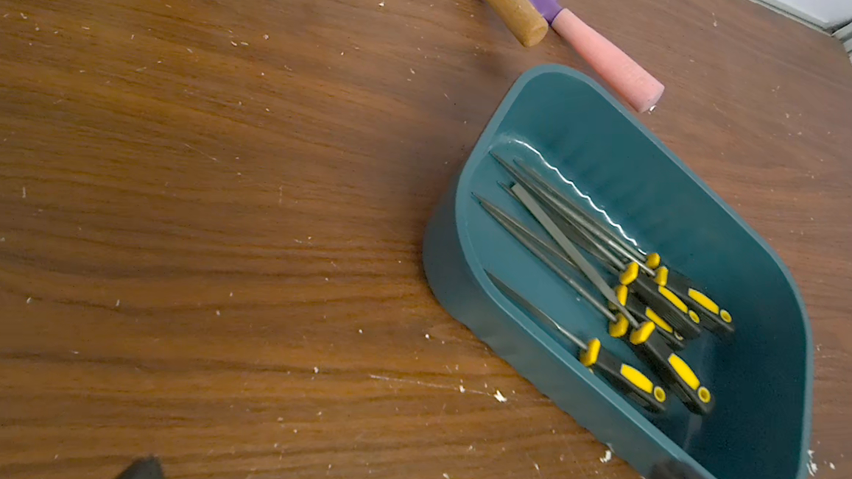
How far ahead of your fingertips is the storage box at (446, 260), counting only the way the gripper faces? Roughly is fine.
Approx. 0.15 m.

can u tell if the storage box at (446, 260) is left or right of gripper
Right.

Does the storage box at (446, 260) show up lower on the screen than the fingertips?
No.

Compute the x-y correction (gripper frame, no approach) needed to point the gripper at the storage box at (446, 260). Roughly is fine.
Right: 0.02 m; down: 0.06 m.

